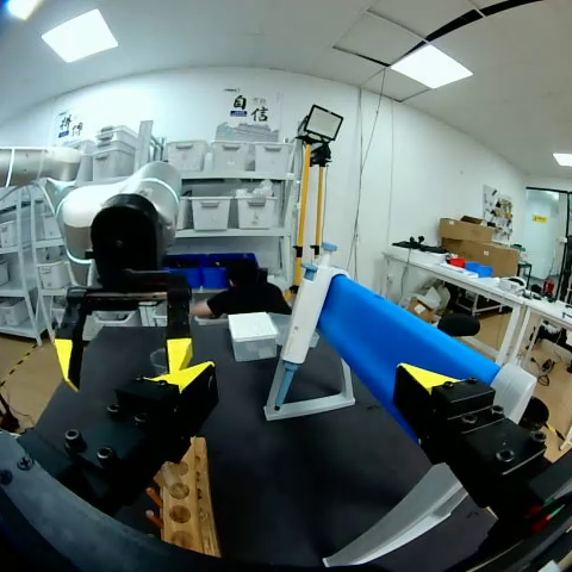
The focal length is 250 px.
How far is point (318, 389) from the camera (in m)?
0.47
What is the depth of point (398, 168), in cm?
261.8
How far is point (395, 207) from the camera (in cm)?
272.0
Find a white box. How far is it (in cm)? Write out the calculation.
Pixel: (253, 330)
Endpoints: (231, 338), (276, 334)
Span in the image = √((276 - 231)² + (338 - 334)²) = 45 px
True span ≈ 10.2 cm
Depth = focal length × true span / span in the image = 250 × 10.2 / 45 = 56.7 cm
